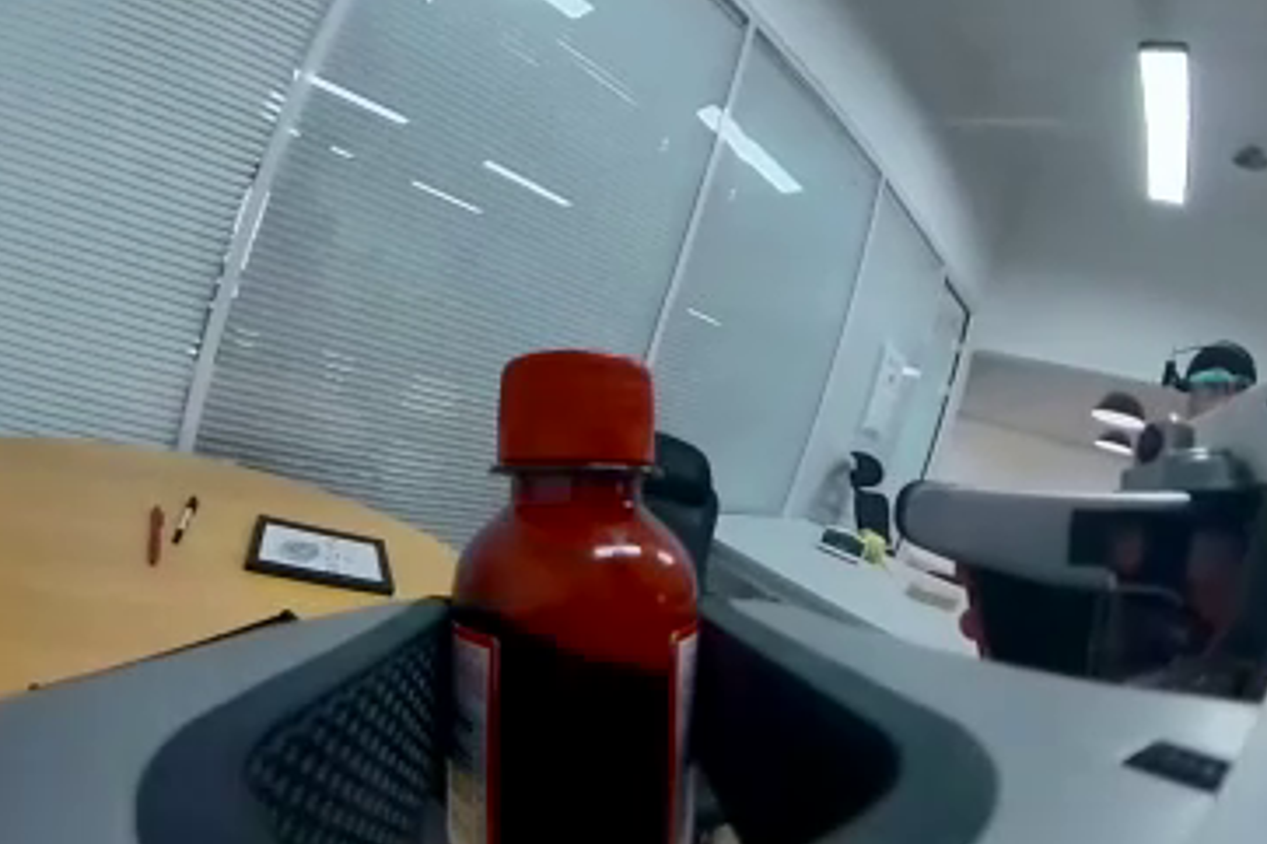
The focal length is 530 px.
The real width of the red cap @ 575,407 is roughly 1 inch.
